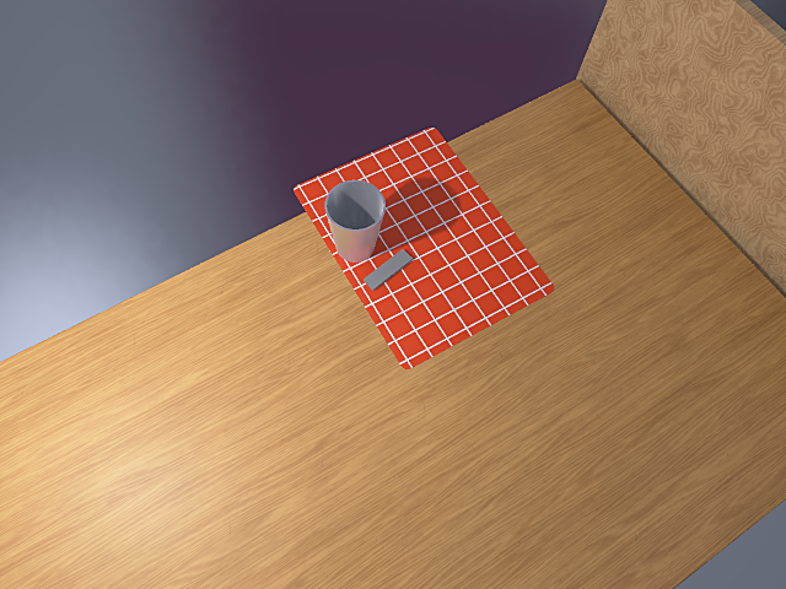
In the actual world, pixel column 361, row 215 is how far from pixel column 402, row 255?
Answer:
8.6cm
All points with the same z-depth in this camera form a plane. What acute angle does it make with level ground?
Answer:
26 deg
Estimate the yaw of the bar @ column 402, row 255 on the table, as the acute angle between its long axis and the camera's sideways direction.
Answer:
42 deg
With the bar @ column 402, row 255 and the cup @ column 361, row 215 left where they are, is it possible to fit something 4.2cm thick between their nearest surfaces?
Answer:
No
